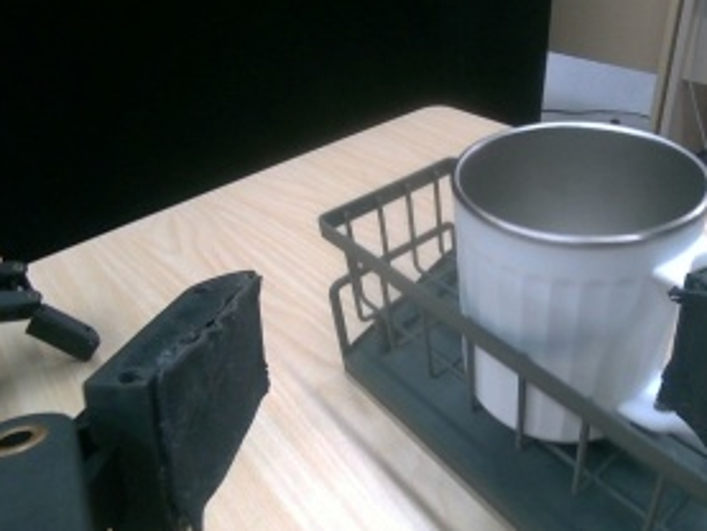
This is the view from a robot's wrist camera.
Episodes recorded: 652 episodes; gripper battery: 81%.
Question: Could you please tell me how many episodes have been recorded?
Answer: So far, 652 episodes have been recorded.

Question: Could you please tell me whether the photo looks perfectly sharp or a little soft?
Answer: The photo looks a little soft, without crisp fine detail.

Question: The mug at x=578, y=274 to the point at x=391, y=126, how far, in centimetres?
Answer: That's roughly 49.0 cm.

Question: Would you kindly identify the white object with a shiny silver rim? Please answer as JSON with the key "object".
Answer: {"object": "mug"}

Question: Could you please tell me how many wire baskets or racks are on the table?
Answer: There is one on the table.

